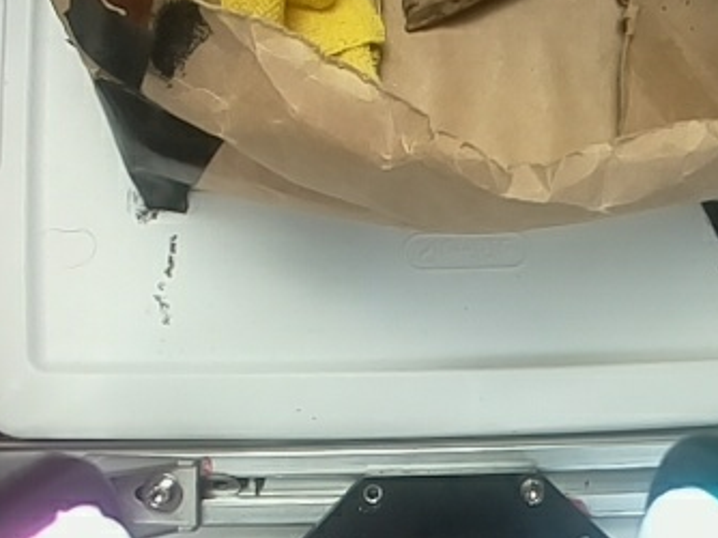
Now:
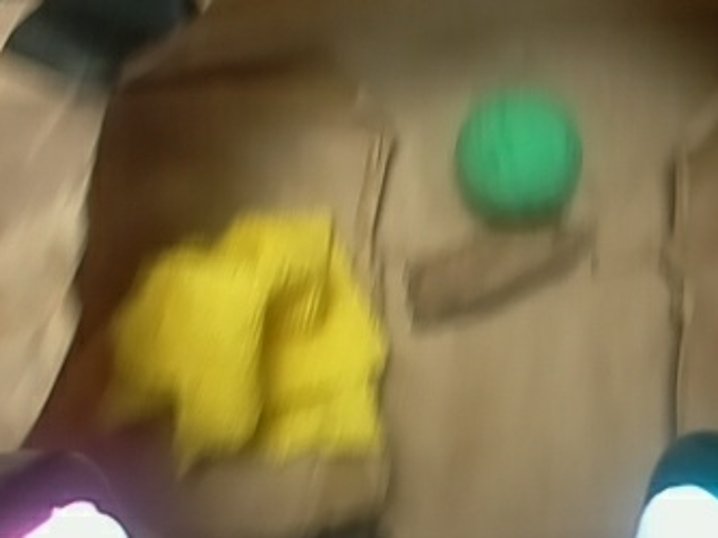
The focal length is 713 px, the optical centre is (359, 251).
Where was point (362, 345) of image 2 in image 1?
[366, 21]
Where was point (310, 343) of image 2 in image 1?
[324, 12]
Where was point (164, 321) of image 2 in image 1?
out of view
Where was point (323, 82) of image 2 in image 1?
out of view
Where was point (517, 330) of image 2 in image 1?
[491, 33]
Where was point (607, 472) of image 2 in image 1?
[564, 149]
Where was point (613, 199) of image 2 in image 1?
out of view
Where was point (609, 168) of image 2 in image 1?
out of view
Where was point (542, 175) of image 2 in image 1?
out of view
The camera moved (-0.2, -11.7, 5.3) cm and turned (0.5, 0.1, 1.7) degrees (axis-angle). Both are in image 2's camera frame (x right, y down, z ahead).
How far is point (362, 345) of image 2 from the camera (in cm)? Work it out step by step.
Same point in image 1: (366, 21)
Lens distortion: small
With the camera's turn undone = (366, 21) rotated by (-0.5, -0.1, -1.7) degrees = (358, 28)
Disparity in y = 28 - 345 = -317 px
Pixels from centre = 28 - 251 = -223 px
Depth = (focal length · move down - pixels from centre · move ahead) / disparity = (713 · (-11.7) - (-223) · 5.3) / (-317) = (-8342.1 - (-1181.9)) / (-317) = -7160.2 / (-317) = 22.6 cm
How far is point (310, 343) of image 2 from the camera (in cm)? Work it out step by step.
Same point in image 1: (324, 12)
Lens distortion: small
With the camera's turn undone = (324, 12) rotated by (-0.5, -0.1, -1.7) degrees = (316, 20)
Disparity in y = 20 - 343 = -323 px
Pixels from centre = 20 - 251 = -231 px
Depth = (focal length · move down - pixels from centre · move ahead) / disparity = (713 · (-11.7) - (-231) · 5.3) / (-323) = (-8342.1 - (-1224.3)) / (-323) = -7117.8 / (-323) = 22.0 cm
